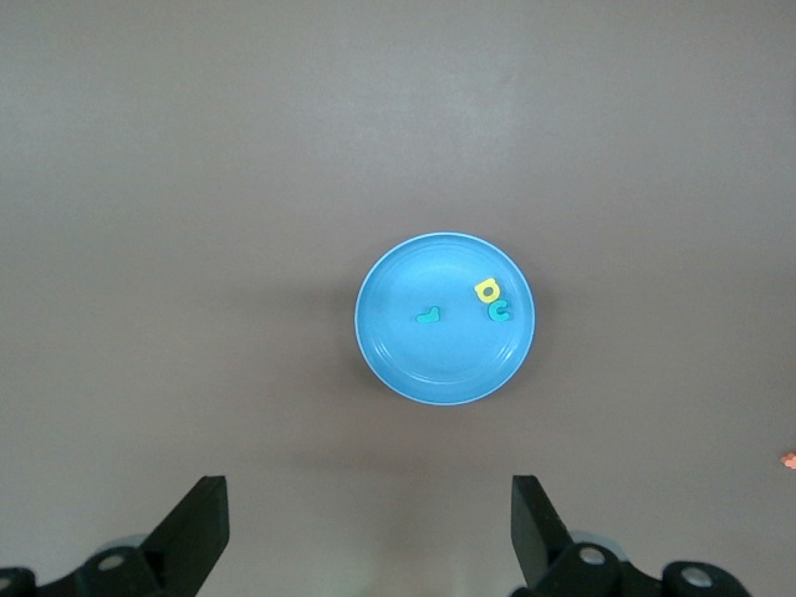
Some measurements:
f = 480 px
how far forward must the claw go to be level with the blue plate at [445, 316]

Around 386 mm.

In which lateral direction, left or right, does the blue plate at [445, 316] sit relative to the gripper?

Right.

